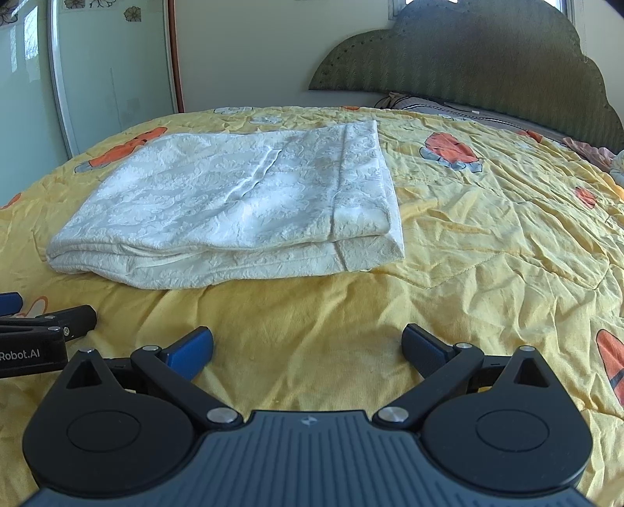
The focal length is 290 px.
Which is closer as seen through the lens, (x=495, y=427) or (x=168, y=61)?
(x=495, y=427)

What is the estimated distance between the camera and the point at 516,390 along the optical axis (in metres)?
0.06

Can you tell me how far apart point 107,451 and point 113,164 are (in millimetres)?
493

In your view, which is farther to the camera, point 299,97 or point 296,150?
point 299,97

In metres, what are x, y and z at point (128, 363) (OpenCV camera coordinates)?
(-0.058, 0.033, 0.077)

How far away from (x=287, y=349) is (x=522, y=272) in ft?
0.59

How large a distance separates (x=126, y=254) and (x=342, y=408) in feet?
0.51

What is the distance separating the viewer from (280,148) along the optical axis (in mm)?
286

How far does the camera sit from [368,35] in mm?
1029

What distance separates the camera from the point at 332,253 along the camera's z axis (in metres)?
0.17

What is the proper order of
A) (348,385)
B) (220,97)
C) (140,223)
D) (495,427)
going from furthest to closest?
(220,97) → (140,223) → (348,385) → (495,427)

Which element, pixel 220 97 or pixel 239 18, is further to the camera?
pixel 220 97

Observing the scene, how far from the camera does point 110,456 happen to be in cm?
3.7

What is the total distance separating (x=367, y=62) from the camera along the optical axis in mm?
1112

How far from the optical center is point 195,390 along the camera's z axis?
0.07 metres

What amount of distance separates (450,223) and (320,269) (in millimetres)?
131

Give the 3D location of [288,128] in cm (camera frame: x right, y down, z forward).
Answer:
(-3.6, -23.6, 48.1)

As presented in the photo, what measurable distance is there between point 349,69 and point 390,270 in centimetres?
133.0

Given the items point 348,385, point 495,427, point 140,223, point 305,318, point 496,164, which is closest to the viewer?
point 495,427

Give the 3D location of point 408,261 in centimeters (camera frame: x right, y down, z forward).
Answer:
(6.8, 0.0, 19.2)

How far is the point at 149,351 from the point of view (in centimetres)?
8.4

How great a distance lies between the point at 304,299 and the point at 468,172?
29.2 cm

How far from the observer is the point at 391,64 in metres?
1.09
